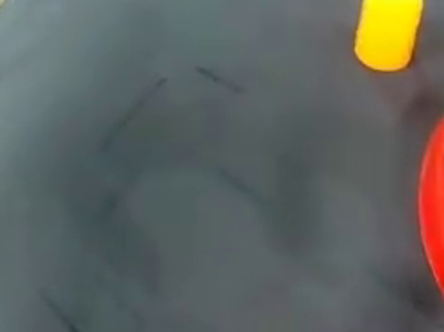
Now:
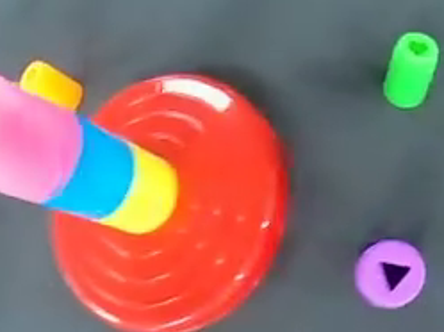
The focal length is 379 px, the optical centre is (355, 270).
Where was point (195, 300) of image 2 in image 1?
out of view
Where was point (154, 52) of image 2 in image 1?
out of view
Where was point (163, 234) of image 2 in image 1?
out of view
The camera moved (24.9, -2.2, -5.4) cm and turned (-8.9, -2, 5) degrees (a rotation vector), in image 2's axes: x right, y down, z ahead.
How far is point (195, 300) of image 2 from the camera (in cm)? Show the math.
Match in image 1: out of view, so can't triangulate
Depth by eye ~ 20.1 cm
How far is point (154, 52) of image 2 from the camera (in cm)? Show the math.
Match in image 1: out of view, so can't triangulate
Depth by eye ~ 22.4 cm
